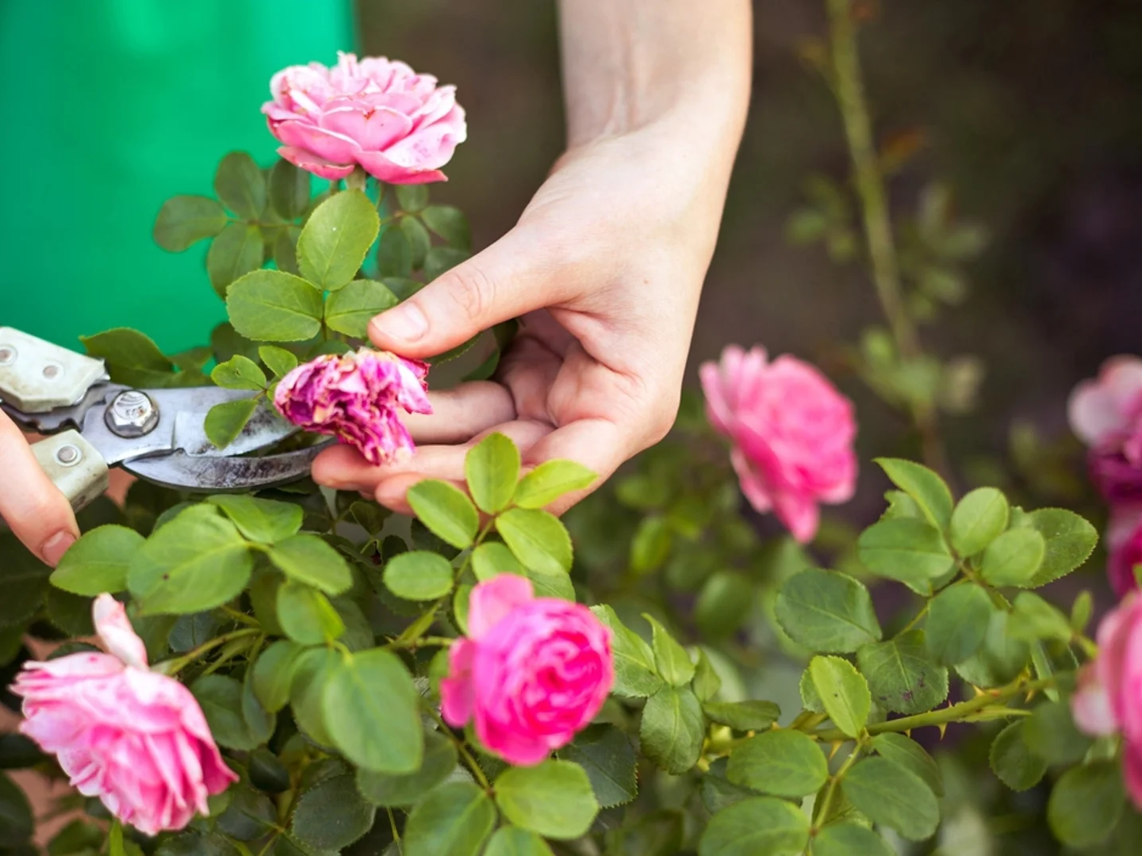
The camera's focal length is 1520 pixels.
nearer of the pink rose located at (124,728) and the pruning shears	the pink rose
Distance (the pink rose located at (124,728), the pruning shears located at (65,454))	12.9 centimetres
